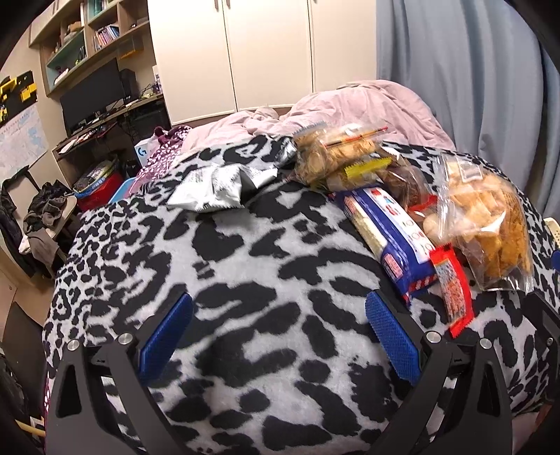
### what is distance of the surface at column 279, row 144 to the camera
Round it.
29cm from the camera.

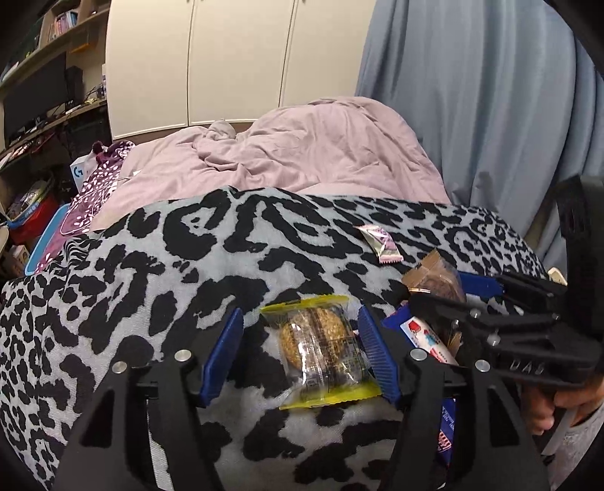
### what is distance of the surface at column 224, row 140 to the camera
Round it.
68cm from the camera.

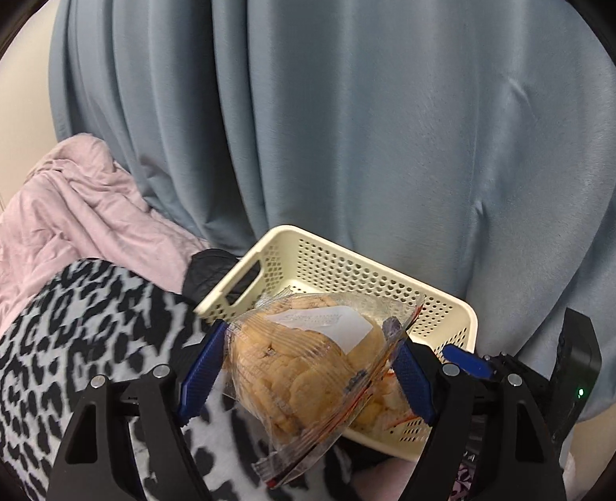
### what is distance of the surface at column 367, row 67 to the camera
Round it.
20cm from the camera.

